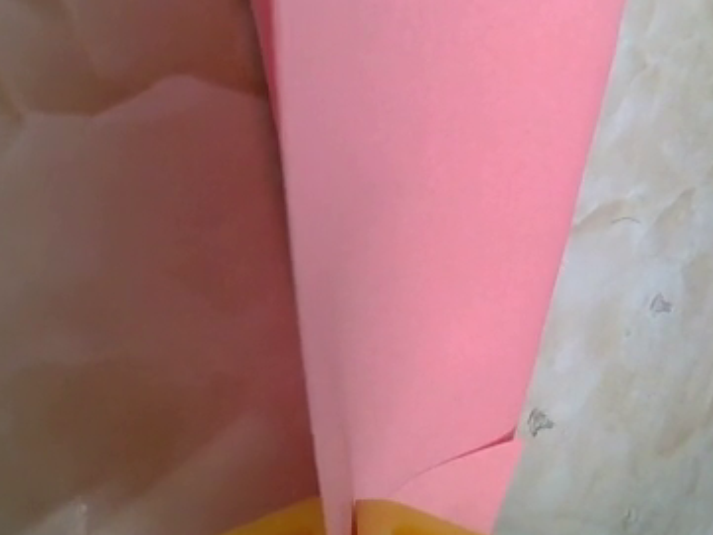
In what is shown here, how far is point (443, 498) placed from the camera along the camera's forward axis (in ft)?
0.49

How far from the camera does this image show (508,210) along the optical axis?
13.8 centimetres

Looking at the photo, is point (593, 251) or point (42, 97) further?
point (593, 251)

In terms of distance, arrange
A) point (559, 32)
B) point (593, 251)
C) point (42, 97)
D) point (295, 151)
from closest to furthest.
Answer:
1. point (42, 97)
2. point (295, 151)
3. point (559, 32)
4. point (593, 251)

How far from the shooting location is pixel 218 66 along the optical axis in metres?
0.09

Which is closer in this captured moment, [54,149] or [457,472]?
[54,149]

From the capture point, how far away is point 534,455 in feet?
0.58

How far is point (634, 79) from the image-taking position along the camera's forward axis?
16.0 centimetres

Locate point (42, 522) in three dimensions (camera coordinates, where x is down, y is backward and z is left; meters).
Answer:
(0.031, -0.094, 0.038)

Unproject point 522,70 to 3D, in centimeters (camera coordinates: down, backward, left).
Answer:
(-3.3, -12.9, -2.8)

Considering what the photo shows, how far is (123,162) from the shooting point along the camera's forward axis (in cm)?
8.7

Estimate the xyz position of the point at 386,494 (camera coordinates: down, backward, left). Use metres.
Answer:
(0.039, -0.135, -0.005)

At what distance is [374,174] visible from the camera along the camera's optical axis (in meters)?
0.11

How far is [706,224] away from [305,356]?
0.14m

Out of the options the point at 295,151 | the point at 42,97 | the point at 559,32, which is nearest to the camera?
the point at 42,97

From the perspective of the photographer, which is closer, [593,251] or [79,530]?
[79,530]

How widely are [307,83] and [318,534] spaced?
5.5 centimetres

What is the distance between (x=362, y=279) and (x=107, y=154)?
0.05m

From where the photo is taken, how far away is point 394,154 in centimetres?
11.5

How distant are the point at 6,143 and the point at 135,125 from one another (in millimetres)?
14

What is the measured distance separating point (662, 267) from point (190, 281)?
13.9 cm

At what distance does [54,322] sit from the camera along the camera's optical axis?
0.09 metres
